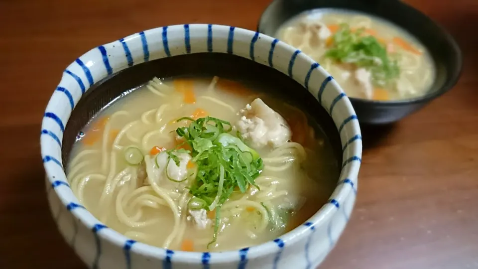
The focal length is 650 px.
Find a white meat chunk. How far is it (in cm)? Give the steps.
Pixel: (263, 125)
Edge pixels: (240, 111), (287, 140)
Size in pixels = sqrt((287 - 240)^2 + (140 - 111)^2) = 55 px
Actual size ≈ 2.7 cm
Distance = focal length * actual size / size in pixels = 650 * 2.7 / 55 = 31.9 cm
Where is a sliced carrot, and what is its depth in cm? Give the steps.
Pixel: (233, 87)
Edge pixels: (216, 82), (252, 93)
Size in pixels = sqrt((252 - 216)^2 + (93 - 82)^2) = 38 px
Actual size ≈ 2.0 cm
Distance = focal length * actual size / size in pixels = 650 * 2.0 / 38 = 34.2 cm
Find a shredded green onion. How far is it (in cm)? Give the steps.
Pixel: (217, 163)
Edge pixels: (206, 116), (215, 240)
Size in pixels = sqrt((215 - 206)^2 + (240 - 116)^2) = 124 px
Actual size ≈ 5.6 cm
Distance = focal length * actual size / size in pixels = 650 * 5.6 / 124 = 29.4 cm
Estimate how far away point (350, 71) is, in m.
0.42
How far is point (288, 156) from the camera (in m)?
0.32
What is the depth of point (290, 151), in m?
0.32
